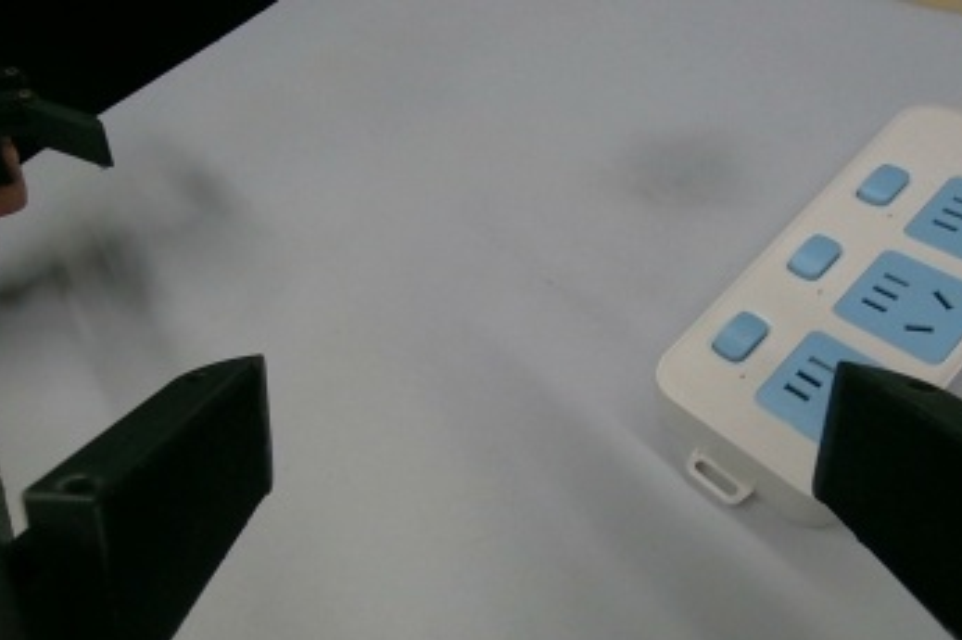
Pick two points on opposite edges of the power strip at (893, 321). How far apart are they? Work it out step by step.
Physical size ~ 7.1 cm
Edge pixels: (784, 230), (954, 373)
Apparent size = sqrt((954 - 784)**2 + (373 - 230)**2) = 222 px
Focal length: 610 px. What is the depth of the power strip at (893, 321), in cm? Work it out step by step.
Distance = focal length * physical size / apparent size = 610 * 7.1 / 222 = 19.5 cm
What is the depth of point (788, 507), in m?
0.187
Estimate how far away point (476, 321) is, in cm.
27.4
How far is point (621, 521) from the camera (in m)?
0.210
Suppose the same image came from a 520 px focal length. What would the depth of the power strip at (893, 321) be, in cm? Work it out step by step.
Distance = focal length * physical size / apparent size = 520 * 7.1 / 222 = 16.6 cm
